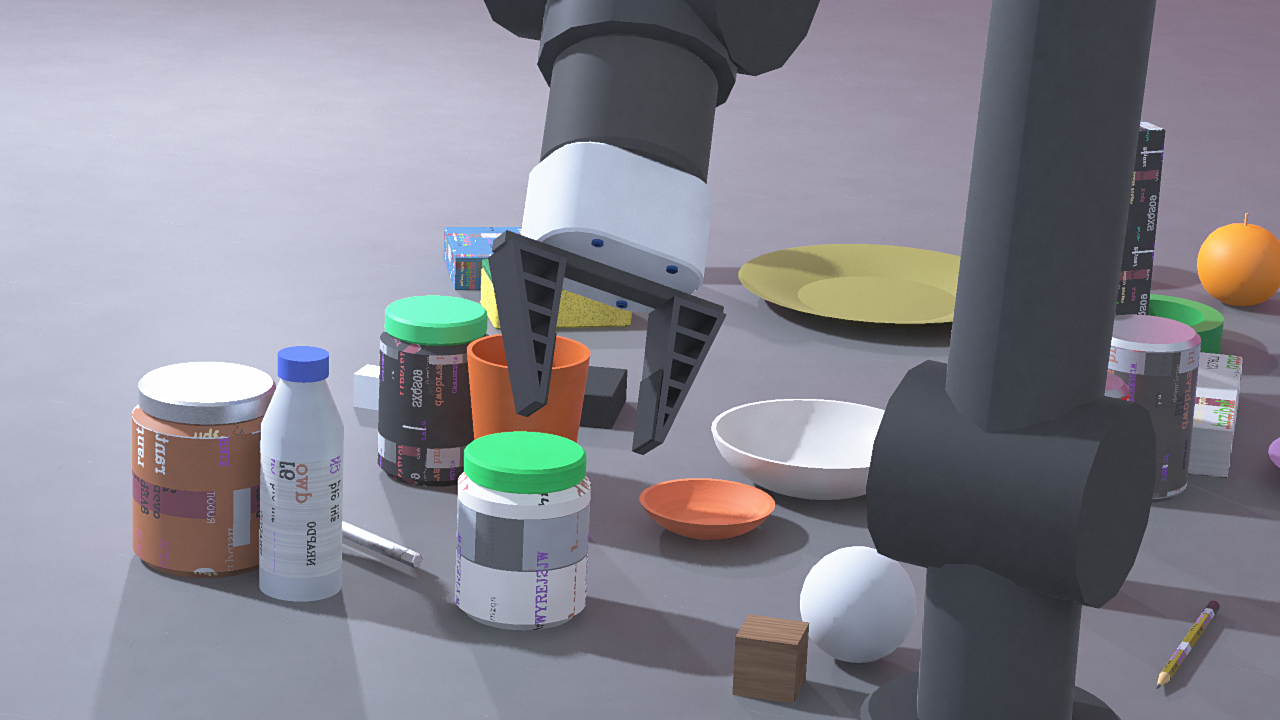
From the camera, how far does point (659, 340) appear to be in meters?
1.330

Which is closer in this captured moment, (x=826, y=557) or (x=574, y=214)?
(x=574, y=214)

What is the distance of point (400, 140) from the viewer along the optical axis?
9.994 ft

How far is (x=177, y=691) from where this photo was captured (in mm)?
1824

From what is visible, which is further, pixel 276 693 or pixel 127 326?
pixel 127 326

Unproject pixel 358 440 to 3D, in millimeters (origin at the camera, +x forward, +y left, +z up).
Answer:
(2239, 190, -54)

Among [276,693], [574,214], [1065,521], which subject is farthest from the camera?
[276,693]

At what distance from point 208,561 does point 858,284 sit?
812 millimetres

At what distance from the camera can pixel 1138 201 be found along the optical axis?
231.3 centimetres

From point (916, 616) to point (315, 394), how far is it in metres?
0.381

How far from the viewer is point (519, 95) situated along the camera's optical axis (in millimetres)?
3241

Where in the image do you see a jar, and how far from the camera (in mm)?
(426, 388), 2132 mm

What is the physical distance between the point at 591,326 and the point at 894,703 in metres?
0.794

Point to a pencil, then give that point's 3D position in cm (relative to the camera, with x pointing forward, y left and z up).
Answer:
(1188, 643), at (193.6, -32.1, -16.6)

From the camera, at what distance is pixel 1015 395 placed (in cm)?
166.5

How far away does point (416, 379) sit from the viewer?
6.991 feet

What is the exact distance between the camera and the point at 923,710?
1.739 meters

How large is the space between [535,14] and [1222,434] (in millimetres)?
967

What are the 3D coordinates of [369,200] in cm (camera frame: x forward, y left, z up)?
(283.8, 23.2, 13.7)
